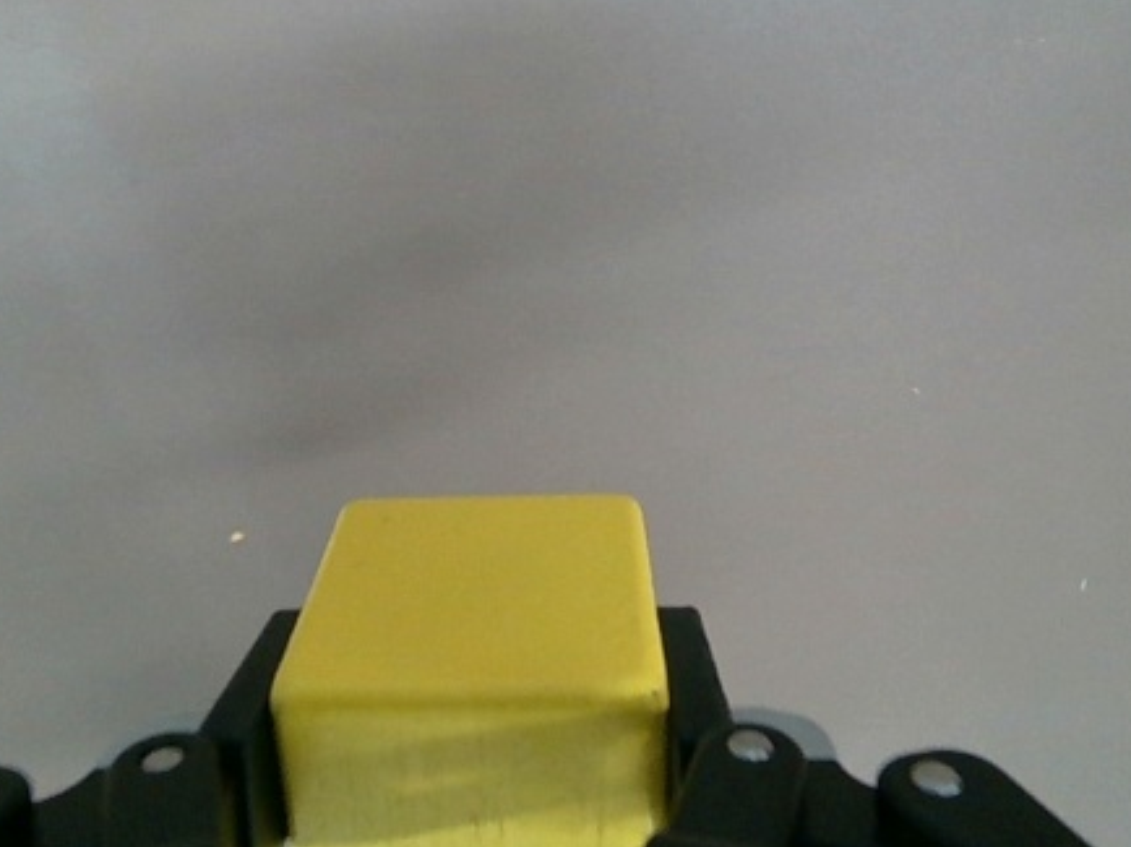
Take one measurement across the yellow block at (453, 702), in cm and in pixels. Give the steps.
Real size ≈ 5.0 cm
Edges: (272, 702), (665, 702)
Size in pixels = 665 - 272 = 393 px
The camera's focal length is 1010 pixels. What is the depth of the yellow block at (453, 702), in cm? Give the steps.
Distance = focal length × real size / size in pixels = 1010 × 5.0 / 393 = 12.8 cm
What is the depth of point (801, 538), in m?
0.458
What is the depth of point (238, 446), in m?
0.456
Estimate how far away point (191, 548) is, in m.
0.473
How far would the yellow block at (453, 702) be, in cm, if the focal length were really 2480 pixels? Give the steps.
Distance = focal length × real size / size in pixels = 2480 × 5.0 / 393 = 31.6 cm
